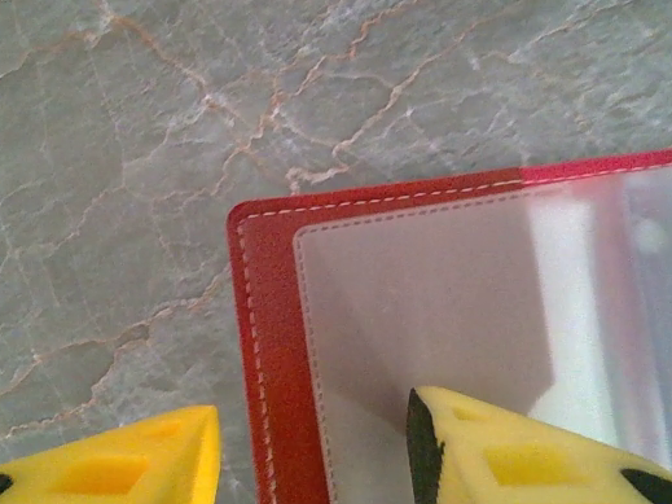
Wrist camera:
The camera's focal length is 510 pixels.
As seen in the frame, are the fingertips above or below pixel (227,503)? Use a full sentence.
The fingertips appear above pixel (227,503) in the frame.

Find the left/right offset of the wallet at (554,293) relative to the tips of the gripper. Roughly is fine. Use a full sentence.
I need to move sideways to line up with the wallet at (554,293), and the move is 5 cm right.

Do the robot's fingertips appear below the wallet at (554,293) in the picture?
Yes.

